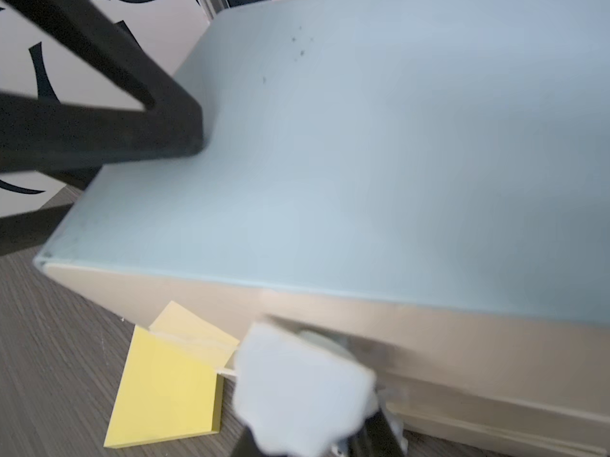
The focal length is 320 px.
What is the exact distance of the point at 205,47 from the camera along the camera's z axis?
133 millimetres

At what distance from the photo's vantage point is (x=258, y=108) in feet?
0.323

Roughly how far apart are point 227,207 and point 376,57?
0.203ft

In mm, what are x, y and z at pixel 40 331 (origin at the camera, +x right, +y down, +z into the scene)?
(-241, 87, 314)

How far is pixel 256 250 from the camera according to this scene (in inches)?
2.67

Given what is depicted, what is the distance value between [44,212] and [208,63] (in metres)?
0.074

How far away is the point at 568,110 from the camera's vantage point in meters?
0.063

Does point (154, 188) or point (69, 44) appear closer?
point (69, 44)

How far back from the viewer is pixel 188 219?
0.258 feet

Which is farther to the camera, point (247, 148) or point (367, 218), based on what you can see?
point (247, 148)

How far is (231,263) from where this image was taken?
6.8 centimetres

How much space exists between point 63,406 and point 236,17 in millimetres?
289

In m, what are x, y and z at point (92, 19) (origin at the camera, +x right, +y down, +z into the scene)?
(-0.043, -0.040, 0.065)

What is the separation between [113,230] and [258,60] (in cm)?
7.2

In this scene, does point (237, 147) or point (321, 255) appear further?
point (237, 147)

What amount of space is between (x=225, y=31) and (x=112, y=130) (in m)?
0.095

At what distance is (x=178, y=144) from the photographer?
80 millimetres

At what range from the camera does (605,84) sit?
0.064 metres

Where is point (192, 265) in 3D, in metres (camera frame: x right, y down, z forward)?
(-0.024, 0.007, 0.071)

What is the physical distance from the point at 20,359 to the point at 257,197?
345 mm

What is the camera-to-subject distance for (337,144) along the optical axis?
7.9 centimetres
